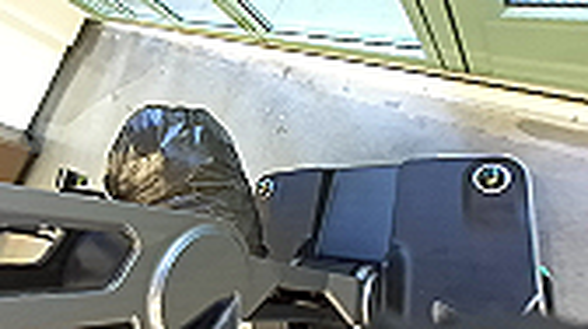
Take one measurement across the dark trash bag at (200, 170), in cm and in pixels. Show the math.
Physical size ≈ 20.8 cm
Edges: (119, 138), (249, 190)
Size in pixels = √((249 - 119)² + (190 - 138)²) = 140 px
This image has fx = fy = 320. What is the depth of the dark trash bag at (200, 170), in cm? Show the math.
Distance from the camera = focal length × physical size / size in pixels = 320 × 20.8 / 140 = 47.5 cm
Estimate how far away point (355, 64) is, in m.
1.197
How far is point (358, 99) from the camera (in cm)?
113.8
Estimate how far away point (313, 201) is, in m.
0.818
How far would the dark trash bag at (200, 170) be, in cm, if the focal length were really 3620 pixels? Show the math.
Distance from the camera = focal length × physical size / size in pixels = 3620 × 20.8 / 140 = 537.8 cm
